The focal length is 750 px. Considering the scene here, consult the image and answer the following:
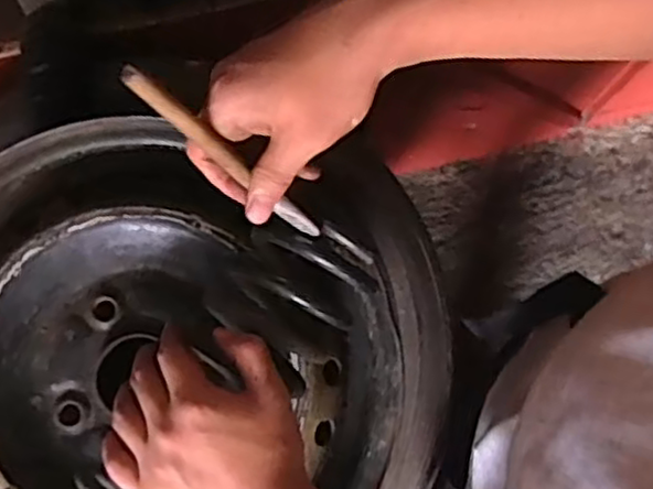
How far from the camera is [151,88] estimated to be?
13.92 inches

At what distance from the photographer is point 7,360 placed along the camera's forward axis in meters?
0.543

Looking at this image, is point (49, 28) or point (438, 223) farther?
point (438, 223)

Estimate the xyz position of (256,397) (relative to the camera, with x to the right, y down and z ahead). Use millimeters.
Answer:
(-40, 86, 424)

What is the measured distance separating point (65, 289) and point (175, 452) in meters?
0.200

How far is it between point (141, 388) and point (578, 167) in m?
1.193

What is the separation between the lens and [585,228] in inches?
56.08

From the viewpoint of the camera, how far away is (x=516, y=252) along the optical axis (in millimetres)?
1418

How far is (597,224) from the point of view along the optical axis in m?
1.425

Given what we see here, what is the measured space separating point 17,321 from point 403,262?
34.0cm

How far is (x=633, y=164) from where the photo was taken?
1.455 m

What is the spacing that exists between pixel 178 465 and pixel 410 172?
1.055 meters

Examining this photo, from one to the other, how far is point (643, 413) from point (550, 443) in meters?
0.066

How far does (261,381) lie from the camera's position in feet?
1.402

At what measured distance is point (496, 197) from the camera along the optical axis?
4.670ft

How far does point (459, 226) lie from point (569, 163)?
247 millimetres

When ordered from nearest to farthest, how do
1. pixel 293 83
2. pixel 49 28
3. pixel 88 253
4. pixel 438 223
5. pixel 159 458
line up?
pixel 293 83 → pixel 159 458 → pixel 88 253 → pixel 49 28 → pixel 438 223

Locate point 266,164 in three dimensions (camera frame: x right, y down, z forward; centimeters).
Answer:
(-3.2, -4.3, 40.2)

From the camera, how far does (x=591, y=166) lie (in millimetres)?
1453

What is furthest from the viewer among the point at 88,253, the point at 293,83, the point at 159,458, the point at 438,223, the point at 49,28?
the point at 438,223

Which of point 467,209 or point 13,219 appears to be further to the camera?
point 467,209

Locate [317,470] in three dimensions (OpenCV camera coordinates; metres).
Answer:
(-0.007, 0.167, 0.554)

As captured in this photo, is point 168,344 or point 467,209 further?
point 467,209
